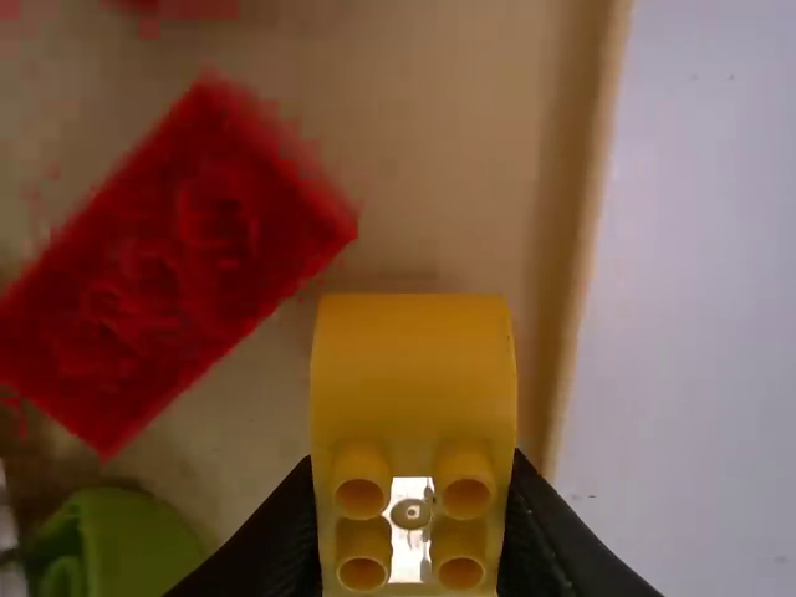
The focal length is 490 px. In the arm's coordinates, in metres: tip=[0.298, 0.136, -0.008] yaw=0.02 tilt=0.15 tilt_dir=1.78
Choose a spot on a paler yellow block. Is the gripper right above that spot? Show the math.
Paler yellow block: pixel (413, 382)
Where the gripper would land: (411, 479)
Offset right in the picture ≈ 0.001 m
Offset up in the picture ≈ 0.027 m
Picture right, in the arm's axes = (cos(yaw), sin(yaw)) = (cos(0.02), sin(0.02)) = (1.000, 0.020)
Picture up, in the arm's axes = (-sin(yaw), cos(yaw)) = (-0.020, 1.000)
Move = offset right · picture right + offset up · picture up = 0.001 · (1.000, 0.020) + 0.027 · (-0.020, 1.000) = (0.000, 0.027) m
Target = tip + move = (0.298, 0.136) + (0.000, 0.027) = (0.298, 0.163) m
Distance to move = √(0.000² + 0.027²) = 0.027 m
Lined up (within 0.02 m)? 0.027 ≥ 0.02, so no
